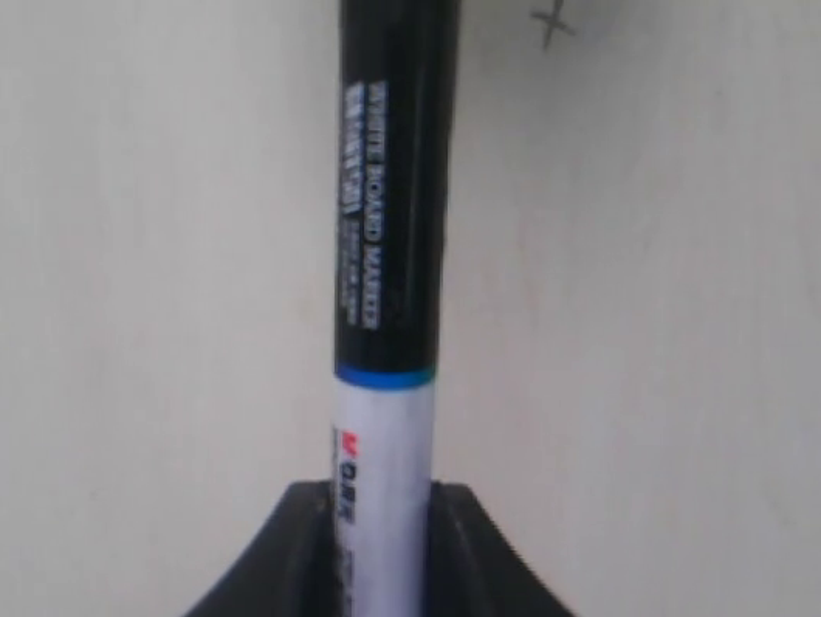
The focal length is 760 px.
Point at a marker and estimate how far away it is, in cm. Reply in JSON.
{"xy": [397, 42], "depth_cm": 8.7}
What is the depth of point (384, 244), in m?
0.09
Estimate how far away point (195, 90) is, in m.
0.16
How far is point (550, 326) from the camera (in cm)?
16.3
